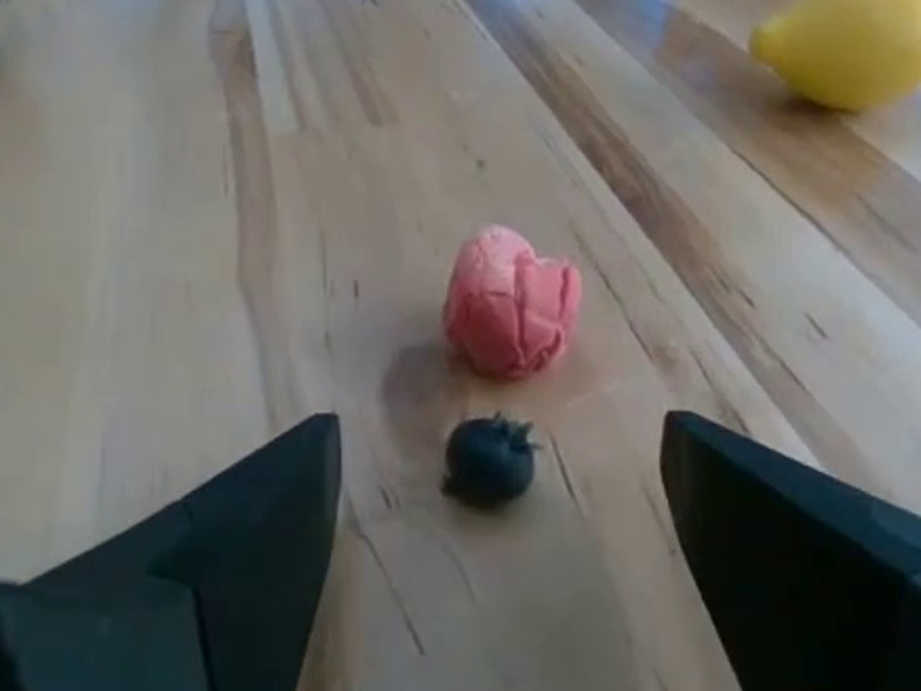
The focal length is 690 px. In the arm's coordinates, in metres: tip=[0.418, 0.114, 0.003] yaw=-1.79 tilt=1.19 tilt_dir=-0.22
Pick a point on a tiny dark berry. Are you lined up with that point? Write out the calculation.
Tiny dark berry: at (492, 460)
Spot straight below the gripper: (510, 476)
Offset right in the image ≈ -0.004 m
Offset up in the image ≈ 0.002 m
Image right, in the arm's axes = (cos(yaw), sin(yaw)) = (cos(-1.79), sin(-1.79)) = (-0.217, -0.976)
Image up, in the arm's axes = (-sin(yaw), cos(yaw)) = (0.976, -0.217)
Move = offset right × image right + offset up × image up = -0.004 × (-0.217, -0.976) + 0.002 × (0.976, -0.217) = (0.003, 0.003) m
New position = tip + move = (0.418, 0.114) + (0.003, 0.003) = (0.421, 0.117) m
Length of the move = √(0.003² + 0.003²) = 0.004 m
Lined up (within 0.02 m)? 0.004 < 0.02, so yes
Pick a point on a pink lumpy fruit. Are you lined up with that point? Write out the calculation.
Pink lumpy fruit: at (511, 300)
Spot straight below the gripper: (510, 476)
Offset right in the image ≈ 0.001 m
Offset up in the image ≈ 0.030 m
Image right, in the arm's axes = (cos(yaw), sin(yaw)) = (cos(-1.79), sin(-1.79)) = (-0.217, -0.976)
Image up, in the arm's axes = (-sin(yaw), cos(yaw)) = (0.976, -0.217)
Move = offset right × image right + offset up × image up = 0.001 × (-0.217, -0.976) + 0.030 × (0.976, -0.217) = (0.029, -0.007) m
New position = tip + move = (0.418, 0.114) + (0.029, -0.007) = (0.447, 0.107) m
Length of the move = √(0.029² + (-0.007)²) = 0.030 m
Lined up (within 0.02 m)? 0.030 ≥ 0.02, so no
